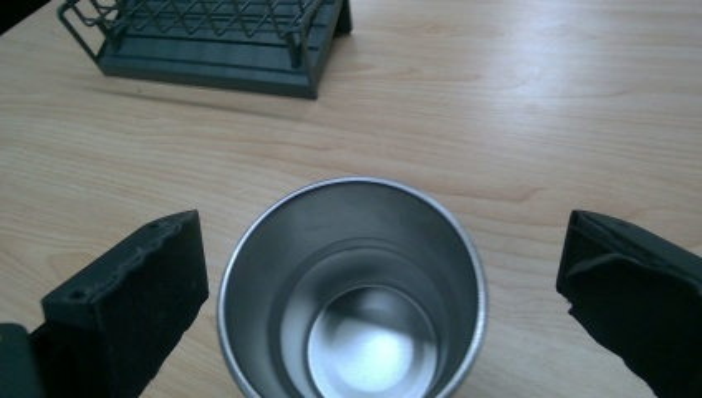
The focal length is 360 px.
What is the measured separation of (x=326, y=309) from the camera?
0.527 feet

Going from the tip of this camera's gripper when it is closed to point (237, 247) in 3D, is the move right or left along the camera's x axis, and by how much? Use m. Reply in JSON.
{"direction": "left", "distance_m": 0.046}

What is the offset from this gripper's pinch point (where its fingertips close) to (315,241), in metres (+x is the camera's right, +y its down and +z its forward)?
(-0.023, 0.010, 0.030)

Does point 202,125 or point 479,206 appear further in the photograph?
point 202,125

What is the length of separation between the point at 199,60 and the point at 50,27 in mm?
280

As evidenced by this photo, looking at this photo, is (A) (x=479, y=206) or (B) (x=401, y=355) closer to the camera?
(B) (x=401, y=355)

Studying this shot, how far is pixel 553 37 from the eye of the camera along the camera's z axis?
0.284 metres

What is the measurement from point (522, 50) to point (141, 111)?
0.319 meters

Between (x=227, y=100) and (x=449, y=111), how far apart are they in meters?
0.179

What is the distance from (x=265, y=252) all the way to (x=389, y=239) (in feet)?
0.159

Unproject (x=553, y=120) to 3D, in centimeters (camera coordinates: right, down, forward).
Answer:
(13.4, -5.2, 23.7)

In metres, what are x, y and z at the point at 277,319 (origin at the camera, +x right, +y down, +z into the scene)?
(-0.028, 0.046, 0.138)

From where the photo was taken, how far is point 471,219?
20.5cm

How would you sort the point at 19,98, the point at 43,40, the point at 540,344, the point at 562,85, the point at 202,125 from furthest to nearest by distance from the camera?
the point at 43,40
the point at 19,98
the point at 202,125
the point at 562,85
the point at 540,344

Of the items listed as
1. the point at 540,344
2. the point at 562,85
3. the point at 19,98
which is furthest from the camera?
the point at 19,98

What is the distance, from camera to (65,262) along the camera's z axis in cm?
23.0

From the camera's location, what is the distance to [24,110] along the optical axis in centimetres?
33.7

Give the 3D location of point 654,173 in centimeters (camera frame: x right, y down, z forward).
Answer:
(17.4, -1.4, 20.4)

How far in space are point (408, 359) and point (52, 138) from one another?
0.343 metres

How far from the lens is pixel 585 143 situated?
22.3cm

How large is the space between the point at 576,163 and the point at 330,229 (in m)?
0.165

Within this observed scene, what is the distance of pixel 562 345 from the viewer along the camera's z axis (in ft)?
0.533

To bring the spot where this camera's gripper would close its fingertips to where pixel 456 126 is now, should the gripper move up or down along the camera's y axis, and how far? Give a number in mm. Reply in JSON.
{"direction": "up", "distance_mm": 56}

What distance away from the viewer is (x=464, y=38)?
0.300 metres

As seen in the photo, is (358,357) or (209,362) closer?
(358,357)

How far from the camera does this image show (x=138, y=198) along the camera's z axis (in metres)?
0.253

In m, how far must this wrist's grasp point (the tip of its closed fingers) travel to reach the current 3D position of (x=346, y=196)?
0.024
